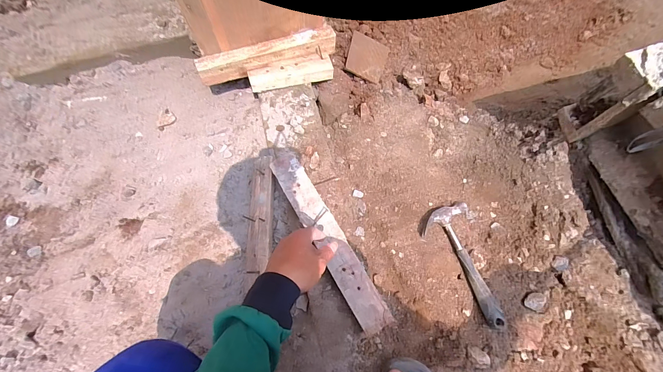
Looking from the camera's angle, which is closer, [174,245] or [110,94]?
[174,245]

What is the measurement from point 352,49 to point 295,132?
308mm

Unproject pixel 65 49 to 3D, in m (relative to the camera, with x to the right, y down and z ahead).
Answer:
(-0.689, -0.354, 0.761)

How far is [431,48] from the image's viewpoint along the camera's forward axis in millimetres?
866

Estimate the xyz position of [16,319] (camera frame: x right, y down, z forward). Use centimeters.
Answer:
(-59.7, 25.2, 55.7)

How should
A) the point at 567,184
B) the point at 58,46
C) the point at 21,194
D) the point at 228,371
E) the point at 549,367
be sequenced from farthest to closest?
the point at 58,46 → the point at 21,194 → the point at 567,184 → the point at 549,367 → the point at 228,371

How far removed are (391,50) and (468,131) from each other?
1.089 ft

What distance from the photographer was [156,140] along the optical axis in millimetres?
777

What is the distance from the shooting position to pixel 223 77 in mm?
716

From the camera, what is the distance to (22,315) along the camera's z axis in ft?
1.838

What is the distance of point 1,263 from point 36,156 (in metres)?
0.257

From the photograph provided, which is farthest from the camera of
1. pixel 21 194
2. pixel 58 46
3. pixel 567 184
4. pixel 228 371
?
pixel 58 46

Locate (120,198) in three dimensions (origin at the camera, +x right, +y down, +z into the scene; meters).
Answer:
(-0.506, 0.031, 0.704)

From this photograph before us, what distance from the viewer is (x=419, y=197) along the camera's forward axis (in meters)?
0.650

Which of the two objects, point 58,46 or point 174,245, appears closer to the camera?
point 174,245

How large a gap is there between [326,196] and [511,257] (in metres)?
0.402

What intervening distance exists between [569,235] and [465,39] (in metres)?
0.615

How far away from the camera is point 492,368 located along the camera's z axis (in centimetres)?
54.7

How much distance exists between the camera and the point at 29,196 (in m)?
0.690

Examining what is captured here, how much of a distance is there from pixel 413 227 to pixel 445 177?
0.492 feet

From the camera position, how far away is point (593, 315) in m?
0.565

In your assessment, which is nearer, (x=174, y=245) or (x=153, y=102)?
(x=174, y=245)

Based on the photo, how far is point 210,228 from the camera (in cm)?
64.9
